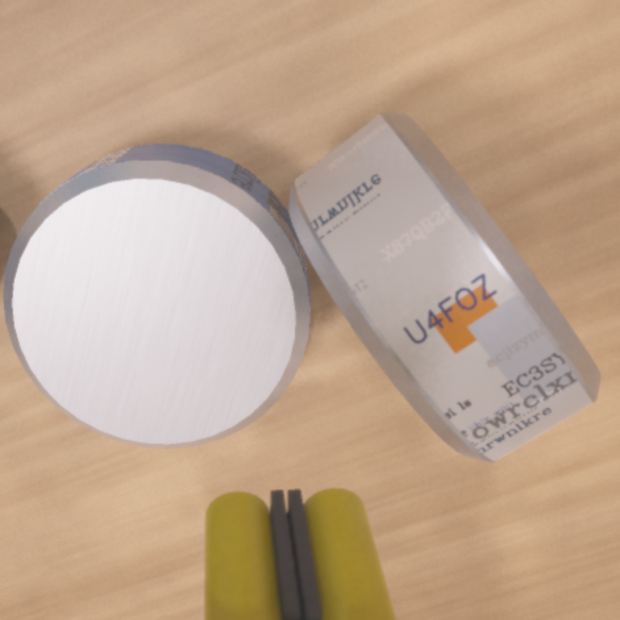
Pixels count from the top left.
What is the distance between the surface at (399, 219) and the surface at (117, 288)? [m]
0.08 metres
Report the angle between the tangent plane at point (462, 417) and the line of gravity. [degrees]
77 deg
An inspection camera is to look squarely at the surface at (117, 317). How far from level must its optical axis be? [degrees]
90 deg
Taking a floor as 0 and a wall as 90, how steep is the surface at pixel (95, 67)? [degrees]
0 deg
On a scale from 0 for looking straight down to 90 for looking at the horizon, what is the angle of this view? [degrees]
21 deg
